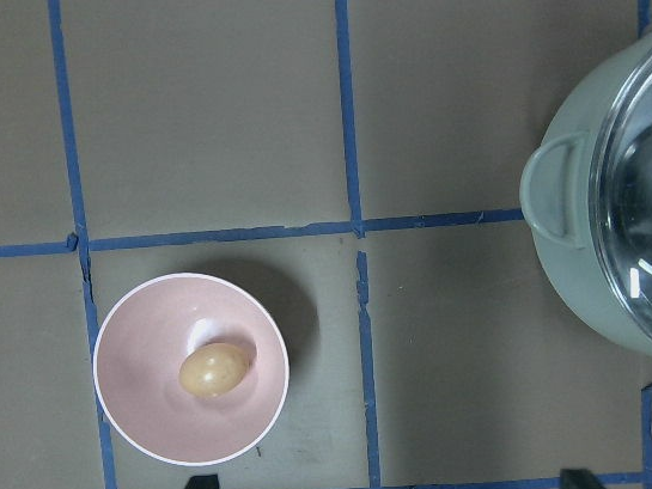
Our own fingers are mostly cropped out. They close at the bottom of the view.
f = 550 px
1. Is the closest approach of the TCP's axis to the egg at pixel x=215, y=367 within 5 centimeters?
no
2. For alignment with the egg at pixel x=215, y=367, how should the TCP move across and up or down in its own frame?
11.8 centimeters to the left, 3.9 centimeters down
